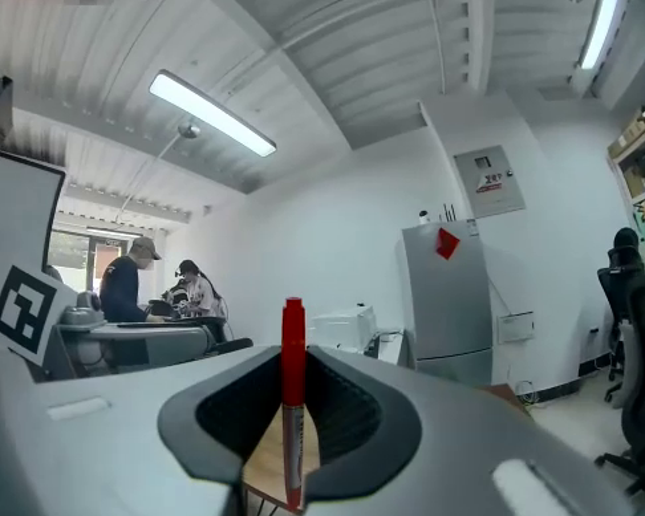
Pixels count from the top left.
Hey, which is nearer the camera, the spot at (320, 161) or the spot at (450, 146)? I'd say the spot at (450, 146).
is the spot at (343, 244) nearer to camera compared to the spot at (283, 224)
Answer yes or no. yes
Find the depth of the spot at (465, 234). It's about 1.15 meters away.
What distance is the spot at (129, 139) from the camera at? 1.31 meters, roughly.
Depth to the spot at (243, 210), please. That's 2.85 meters.
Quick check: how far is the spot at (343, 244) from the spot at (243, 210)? 1.72 meters or so.
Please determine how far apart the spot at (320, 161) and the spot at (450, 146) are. Looks like 1.43 meters.
